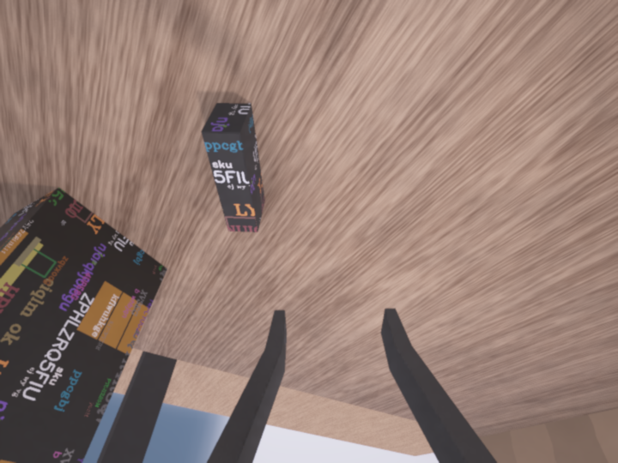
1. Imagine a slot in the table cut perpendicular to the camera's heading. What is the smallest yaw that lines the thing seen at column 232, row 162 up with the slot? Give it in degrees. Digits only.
89
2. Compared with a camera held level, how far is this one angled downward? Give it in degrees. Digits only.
43
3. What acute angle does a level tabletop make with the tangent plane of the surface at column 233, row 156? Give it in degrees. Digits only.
0
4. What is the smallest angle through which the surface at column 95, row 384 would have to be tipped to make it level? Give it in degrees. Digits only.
90
